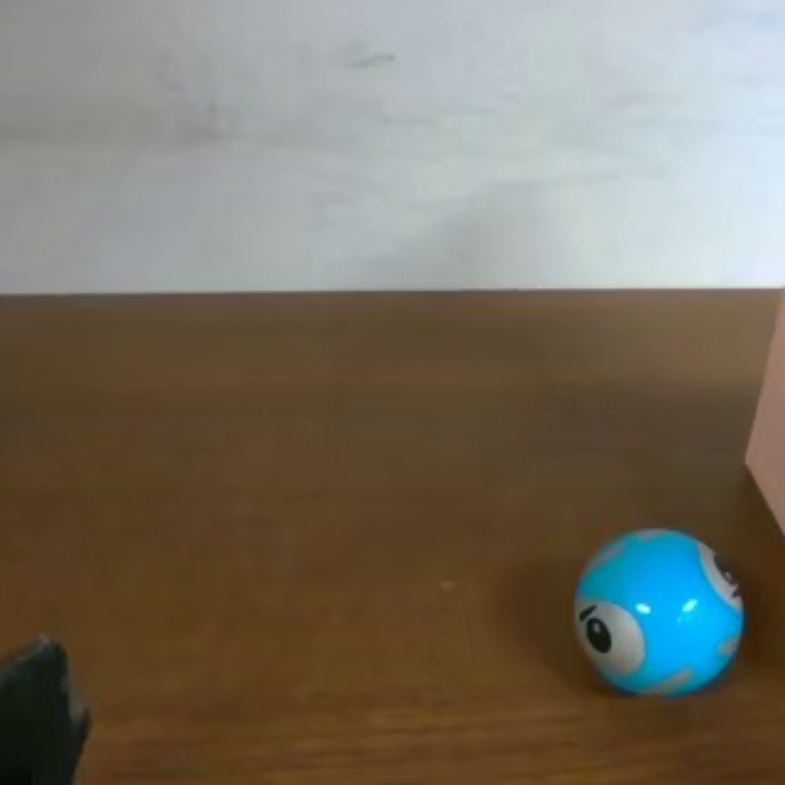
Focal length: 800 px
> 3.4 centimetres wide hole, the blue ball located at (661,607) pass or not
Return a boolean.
false
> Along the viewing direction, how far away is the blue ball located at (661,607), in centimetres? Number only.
26.5
